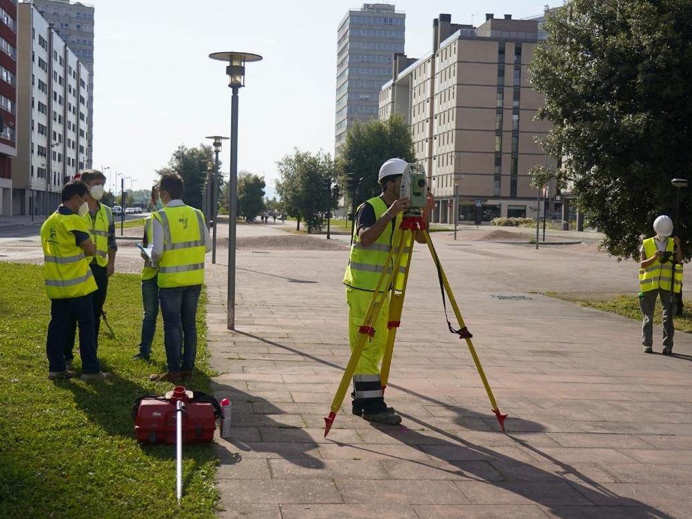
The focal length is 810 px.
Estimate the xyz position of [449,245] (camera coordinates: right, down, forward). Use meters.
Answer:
(5.58, -0.75, 43.98)

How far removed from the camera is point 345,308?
13894 millimetres

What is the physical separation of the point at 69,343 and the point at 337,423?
9.36ft

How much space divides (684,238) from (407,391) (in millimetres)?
9046

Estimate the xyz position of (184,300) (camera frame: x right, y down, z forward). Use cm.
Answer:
(-142, 36, 720)

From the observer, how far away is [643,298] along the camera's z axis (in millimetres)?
10532

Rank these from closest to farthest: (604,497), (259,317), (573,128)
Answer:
(604,497) → (259,317) → (573,128)

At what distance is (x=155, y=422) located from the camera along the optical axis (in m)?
4.93

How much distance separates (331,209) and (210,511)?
60011 mm

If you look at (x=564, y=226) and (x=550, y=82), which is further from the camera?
(x=564, y=226)

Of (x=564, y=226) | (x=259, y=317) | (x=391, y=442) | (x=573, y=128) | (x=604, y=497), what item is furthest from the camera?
(x=564, y=226)

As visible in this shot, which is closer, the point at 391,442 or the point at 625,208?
the point at 391,442

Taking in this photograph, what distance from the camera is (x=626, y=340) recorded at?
11614 mm

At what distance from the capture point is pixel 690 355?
33.8 feet

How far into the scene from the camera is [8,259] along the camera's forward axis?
22387mm

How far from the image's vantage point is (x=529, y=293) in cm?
1913

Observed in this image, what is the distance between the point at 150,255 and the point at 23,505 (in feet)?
11.5

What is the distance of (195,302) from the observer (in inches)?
284

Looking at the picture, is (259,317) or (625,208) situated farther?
(625,208)

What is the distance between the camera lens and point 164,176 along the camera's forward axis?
714cm

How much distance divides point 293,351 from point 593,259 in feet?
86.2

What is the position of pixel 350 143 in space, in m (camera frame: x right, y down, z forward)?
(0.45, -10.92, 77.01)

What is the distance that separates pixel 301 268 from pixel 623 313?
11.3 m
